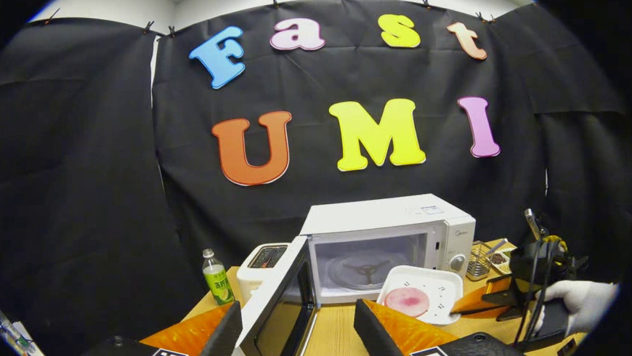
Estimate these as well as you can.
**Which has the lower depth value, point (453, 199) or point (466, 251)?**
point (466, 251)

**Is point (170, 309) at a shallower depth than point (492, 168)? Answer yes or no.**
yes

**Which is closer: point (222, 67), point (136, 293)?**
point (136, 293)

**How far is point (492, 168) to point (222, 67)? Use cm. Digits only.**
118.5

**How much distance separates the camera from point (346, 196)? Use cm. Digits only.**
81.9

**How far off is point (346, 196) from point (136, 293)? Use cm. Digits only.**
88.6

